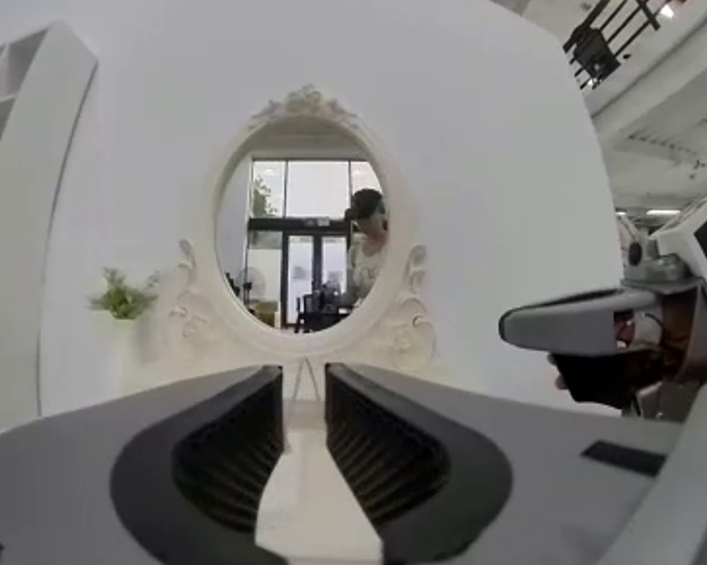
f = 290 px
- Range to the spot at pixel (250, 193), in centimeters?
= 74.5
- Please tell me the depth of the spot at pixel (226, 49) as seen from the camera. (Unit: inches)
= 27.7
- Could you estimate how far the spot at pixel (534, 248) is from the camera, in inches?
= 31.1
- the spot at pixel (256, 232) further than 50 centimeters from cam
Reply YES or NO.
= YES
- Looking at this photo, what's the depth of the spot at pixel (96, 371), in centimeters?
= 67.3
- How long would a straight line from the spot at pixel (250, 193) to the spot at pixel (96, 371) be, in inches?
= 27.7
